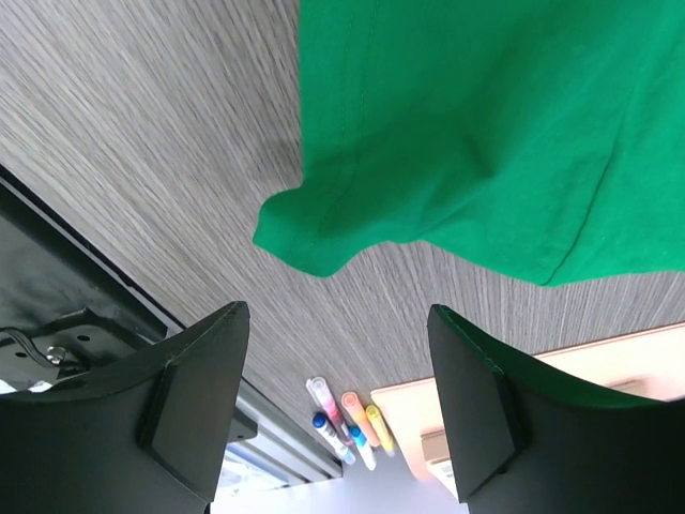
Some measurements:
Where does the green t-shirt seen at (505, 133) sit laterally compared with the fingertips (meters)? right by 0.058
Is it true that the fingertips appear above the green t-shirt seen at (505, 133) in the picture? nope
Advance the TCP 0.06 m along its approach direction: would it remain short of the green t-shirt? nope
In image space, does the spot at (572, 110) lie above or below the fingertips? above
